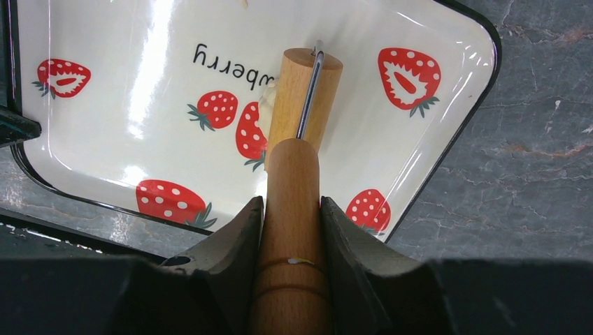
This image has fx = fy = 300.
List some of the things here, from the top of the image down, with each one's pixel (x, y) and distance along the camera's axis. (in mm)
pale dough piece: [266, 101], 253 mm
white strawberry tray: [152, 109], 255 mm

